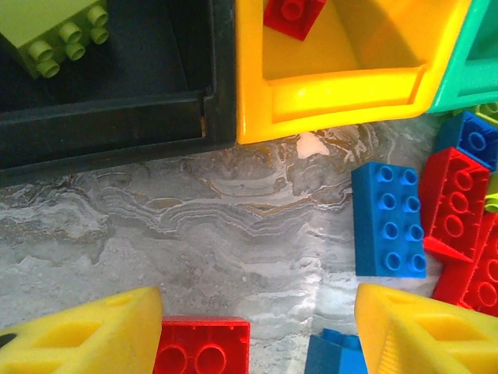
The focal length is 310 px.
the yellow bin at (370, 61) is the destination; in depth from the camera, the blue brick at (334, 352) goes farther
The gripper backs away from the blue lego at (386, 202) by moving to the left.
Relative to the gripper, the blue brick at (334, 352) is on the right.
